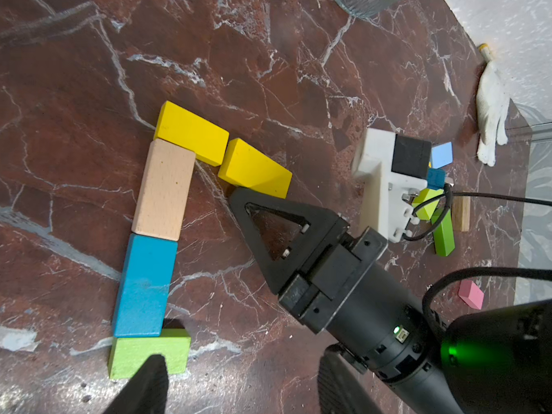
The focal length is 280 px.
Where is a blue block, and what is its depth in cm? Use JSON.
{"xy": [145, 284], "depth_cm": 17.7}
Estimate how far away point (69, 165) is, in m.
0.166
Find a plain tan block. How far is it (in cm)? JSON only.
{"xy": [164, 190], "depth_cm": 18.2}
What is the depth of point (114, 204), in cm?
18.0
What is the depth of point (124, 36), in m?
0.181
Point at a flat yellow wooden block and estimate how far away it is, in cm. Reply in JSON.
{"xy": [254, 166], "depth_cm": 21.9}
